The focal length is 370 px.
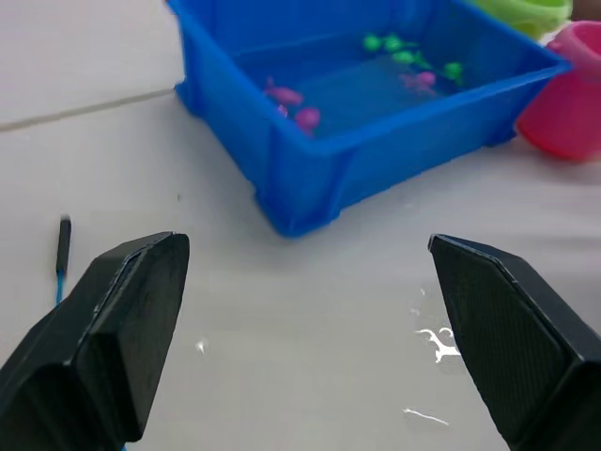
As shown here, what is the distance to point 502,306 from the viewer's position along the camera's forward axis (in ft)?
0.227

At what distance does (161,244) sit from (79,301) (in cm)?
2.2

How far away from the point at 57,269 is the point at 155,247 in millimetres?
167

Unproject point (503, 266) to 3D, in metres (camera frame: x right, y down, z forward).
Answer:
(0.040, 0.007, 0.072)

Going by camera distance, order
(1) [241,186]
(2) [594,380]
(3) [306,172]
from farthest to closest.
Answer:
(1) [241,186] > (3) [306,172] > (2) [594,380]

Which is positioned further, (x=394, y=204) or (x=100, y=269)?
(x=394, y=204)

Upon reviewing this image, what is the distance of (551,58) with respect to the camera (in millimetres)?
325

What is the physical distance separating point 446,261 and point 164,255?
0.069 metres

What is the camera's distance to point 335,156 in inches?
8.11

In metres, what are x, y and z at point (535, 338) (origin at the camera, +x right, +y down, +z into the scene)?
(0.040, 0.019, 0.062)

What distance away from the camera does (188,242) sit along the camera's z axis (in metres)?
0.100

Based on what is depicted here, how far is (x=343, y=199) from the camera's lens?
0.849 ft

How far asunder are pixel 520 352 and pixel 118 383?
70 millimetres

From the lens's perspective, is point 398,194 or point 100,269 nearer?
point 100,269

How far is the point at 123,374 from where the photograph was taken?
0.062m

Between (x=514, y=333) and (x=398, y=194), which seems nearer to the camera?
(x=514, y=333)

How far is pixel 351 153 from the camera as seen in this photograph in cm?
21.2

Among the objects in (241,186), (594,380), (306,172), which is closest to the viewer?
(594,380)

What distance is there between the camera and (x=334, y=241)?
0.249 m

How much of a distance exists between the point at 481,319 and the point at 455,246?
0.062 ft

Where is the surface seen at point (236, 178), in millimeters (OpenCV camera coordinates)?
(-47, -37, 273)

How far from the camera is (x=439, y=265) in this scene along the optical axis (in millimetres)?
98

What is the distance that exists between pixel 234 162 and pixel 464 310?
0.751 ft
